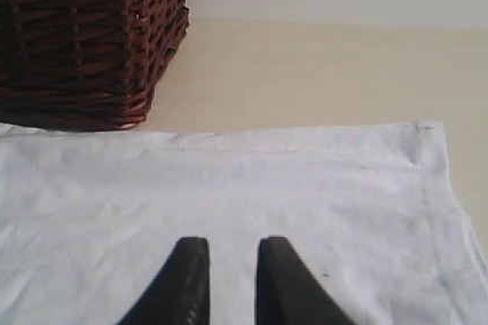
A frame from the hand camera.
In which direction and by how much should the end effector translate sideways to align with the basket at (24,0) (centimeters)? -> 14.8 cm to the left
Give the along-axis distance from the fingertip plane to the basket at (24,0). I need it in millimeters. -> 323 mm
